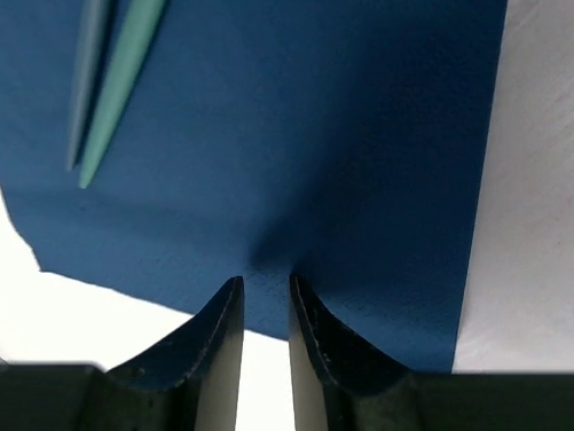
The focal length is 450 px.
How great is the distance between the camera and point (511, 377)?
0.03 meters

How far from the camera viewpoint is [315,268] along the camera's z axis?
0.15 m

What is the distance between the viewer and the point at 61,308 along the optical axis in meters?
0.24

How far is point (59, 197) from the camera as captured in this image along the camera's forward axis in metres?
0.19

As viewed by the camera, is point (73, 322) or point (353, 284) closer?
point (353, 284)

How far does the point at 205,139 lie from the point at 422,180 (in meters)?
0.07

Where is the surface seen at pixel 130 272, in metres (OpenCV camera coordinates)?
(-0.070, 0.025, 0.194)

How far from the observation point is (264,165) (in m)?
0.13

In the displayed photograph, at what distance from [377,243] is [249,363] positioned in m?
0.10

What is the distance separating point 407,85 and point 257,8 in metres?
0.04

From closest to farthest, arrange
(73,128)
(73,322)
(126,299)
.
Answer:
1. (73,128)
2. (126,299)
3. (73,322)

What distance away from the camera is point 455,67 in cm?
10.0

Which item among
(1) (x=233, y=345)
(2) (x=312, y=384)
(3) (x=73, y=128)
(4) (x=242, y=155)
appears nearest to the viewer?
(2) (x=312, y=384)

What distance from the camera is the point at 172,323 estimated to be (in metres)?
0.20

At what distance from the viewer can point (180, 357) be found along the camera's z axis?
0.08 m

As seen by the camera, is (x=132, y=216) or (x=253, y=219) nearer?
(x=253, y=219)

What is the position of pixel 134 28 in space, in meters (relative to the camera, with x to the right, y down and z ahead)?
(-0.042, -0.051, 0.123)

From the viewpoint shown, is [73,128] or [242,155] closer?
[242,155]

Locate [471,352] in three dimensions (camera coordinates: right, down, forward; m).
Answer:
(0.058, 0.043, 0.139)

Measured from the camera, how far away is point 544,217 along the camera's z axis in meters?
0.11

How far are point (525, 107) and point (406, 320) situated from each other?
0.236 ft

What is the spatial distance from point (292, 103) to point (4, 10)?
0.11 m

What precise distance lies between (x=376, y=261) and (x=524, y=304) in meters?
0.04
